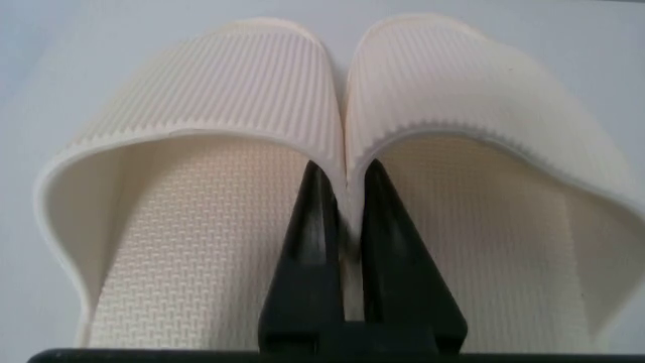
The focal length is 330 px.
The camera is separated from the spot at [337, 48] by 7 inches.
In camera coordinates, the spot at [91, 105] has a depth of 8 inches.
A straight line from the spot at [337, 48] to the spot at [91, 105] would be 6 inches long.
